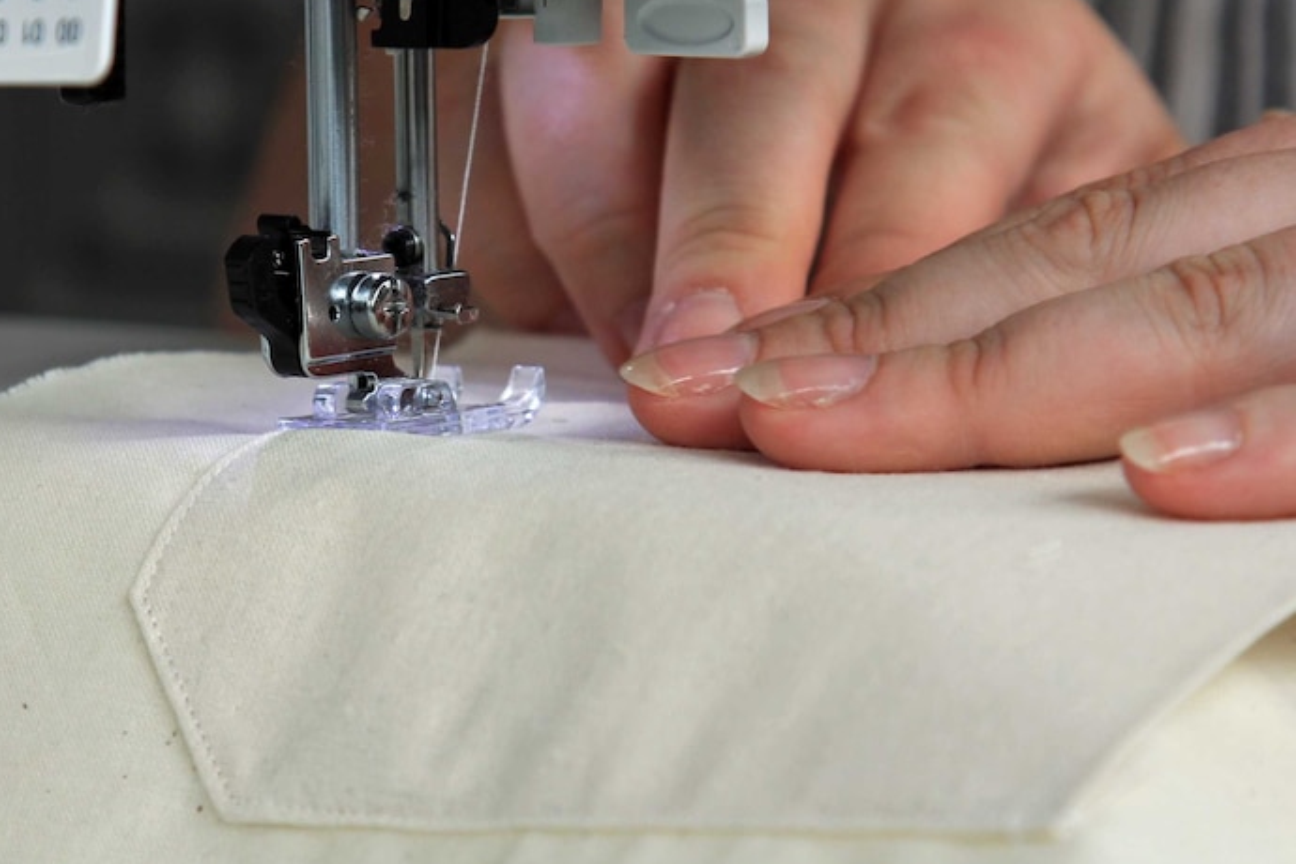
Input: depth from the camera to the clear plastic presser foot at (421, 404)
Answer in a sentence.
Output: The clear plastic presser foot at (421, 404) has a depth from the camera of 35.7 cm.
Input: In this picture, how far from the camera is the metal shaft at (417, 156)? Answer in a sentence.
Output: The picture puts the metal shaft at (417, 156) at a depth of 35.5 cm.
